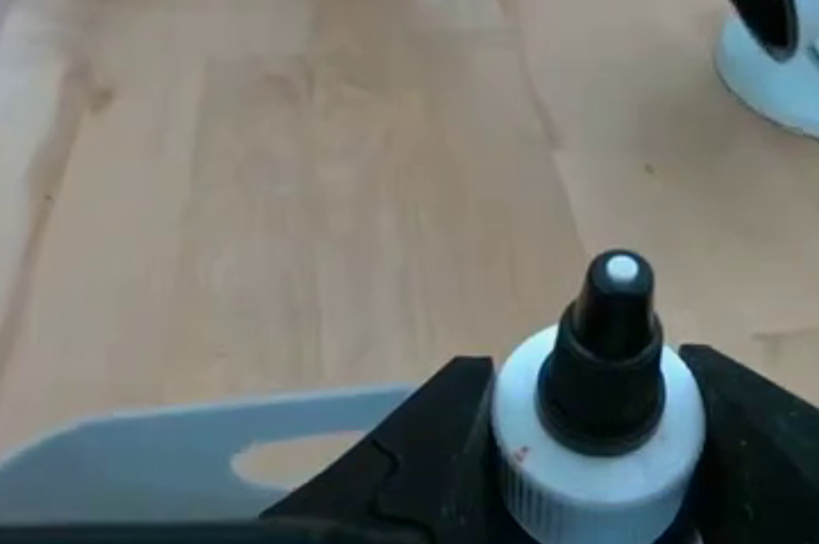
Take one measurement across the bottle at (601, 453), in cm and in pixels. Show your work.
True size: about 2.4 cm
Edge pixels: (499, 447), (698, 460)
Size in pixels = sqrt((698 - 499)^2 + (460 - 447)^2) = 199 px
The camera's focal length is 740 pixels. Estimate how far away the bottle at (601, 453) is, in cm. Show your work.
Distance = focal length * true size / size in pixels = 740 * 2.4 / 199 = 8.9 cm
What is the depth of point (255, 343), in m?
0.232
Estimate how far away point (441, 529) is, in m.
0.064
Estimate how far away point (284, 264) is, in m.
0.254
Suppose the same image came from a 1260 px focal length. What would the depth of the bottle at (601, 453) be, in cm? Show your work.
Distance = focal length * true size / size in pixels = 1260 * 2.4 / 199 = 15.2 cm
